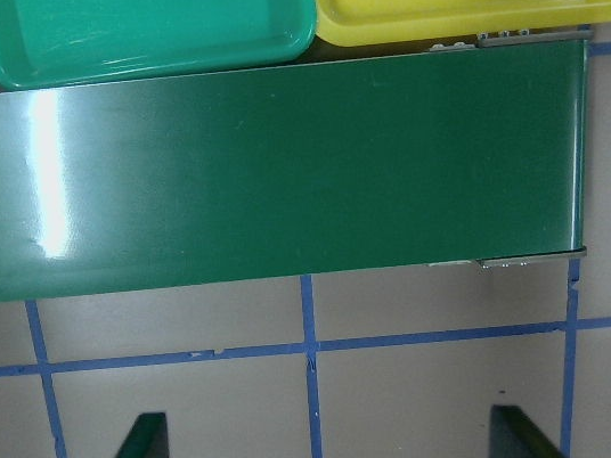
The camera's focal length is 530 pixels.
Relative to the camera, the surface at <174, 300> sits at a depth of 46.9 cm.
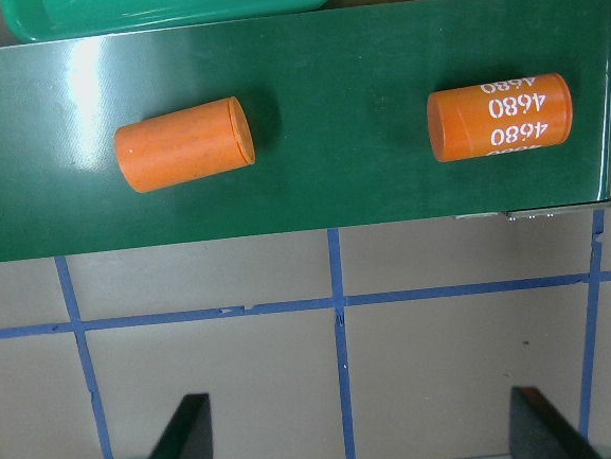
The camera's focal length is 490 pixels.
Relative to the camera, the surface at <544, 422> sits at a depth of 12.2 cm.
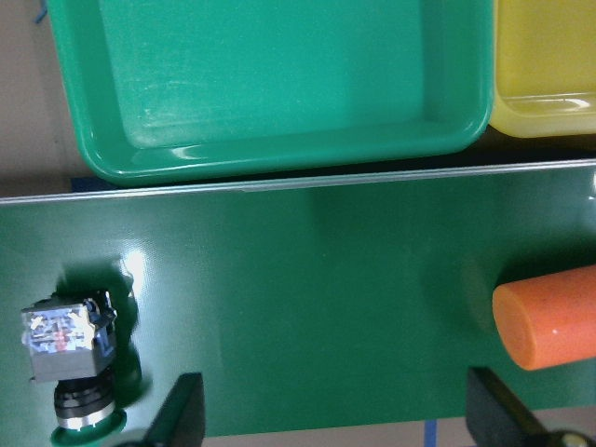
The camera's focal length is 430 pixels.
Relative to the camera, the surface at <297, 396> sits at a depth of 25.7 cm.
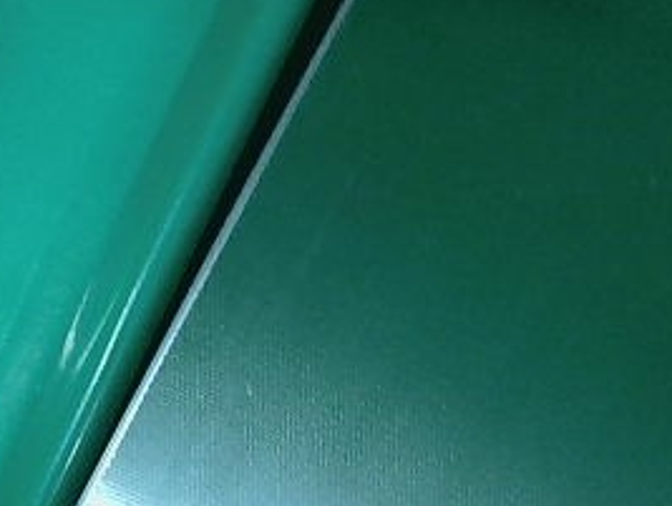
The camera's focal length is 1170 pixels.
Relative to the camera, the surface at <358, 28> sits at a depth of 24.2 cm.
